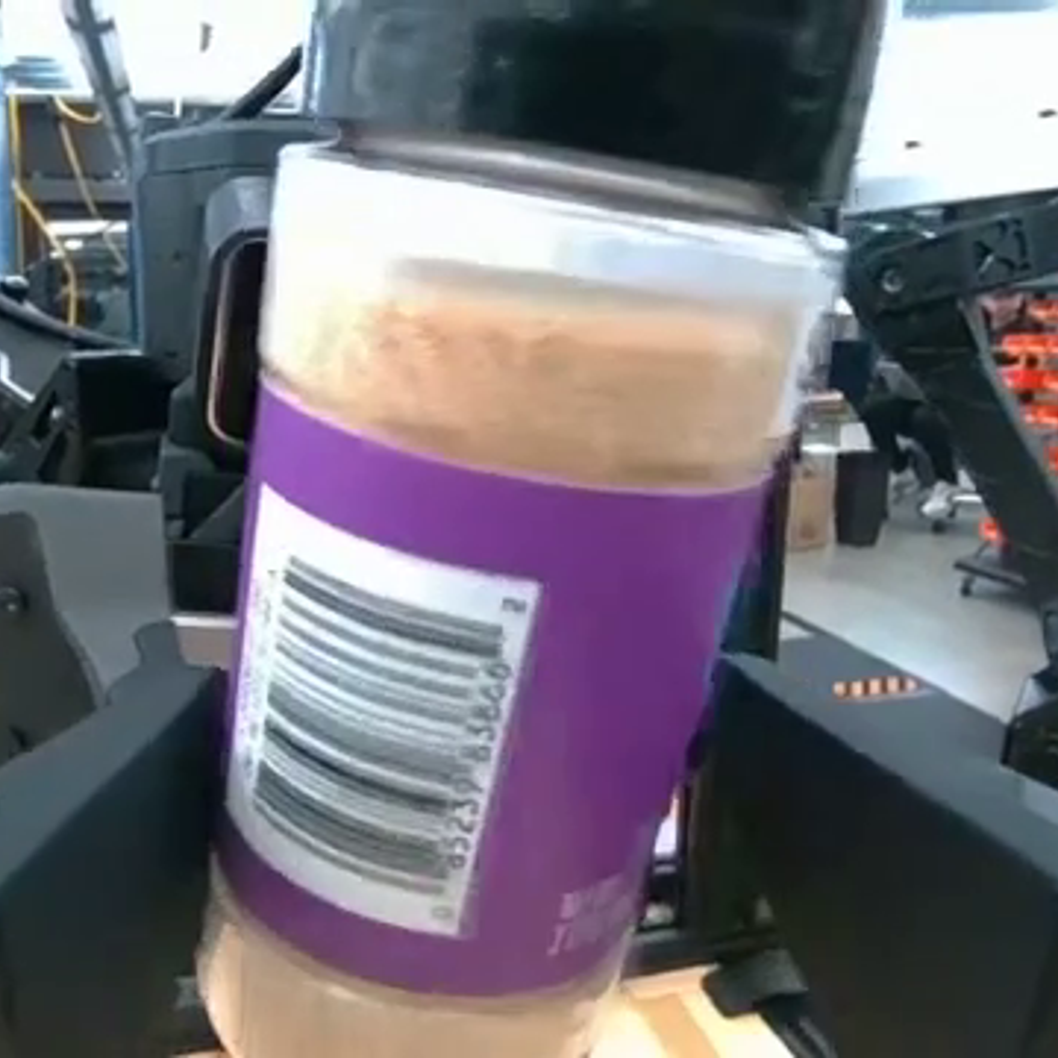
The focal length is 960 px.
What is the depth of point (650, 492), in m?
0.07
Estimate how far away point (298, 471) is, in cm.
7.6
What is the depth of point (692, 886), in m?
0.50
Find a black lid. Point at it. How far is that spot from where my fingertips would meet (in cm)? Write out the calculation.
Where the fingertips would meet: pixel (481, 703), depth: about 11.0 cm
Black lid: pixel (715, 86), depth: about 6.2 cm
Forward = object depth - fingertip depth = 6.2 - 11.0 = -4.8 cm
Right of the fingertips: about 1.1 cm
Down from the fingertips: about -4.9 cm
Distance = sqrt(forward^2 + right^2 + down^2) = sqrt((-4.8)^2 + 1.1^2 + (-4.9)^2) = 6.9 cm
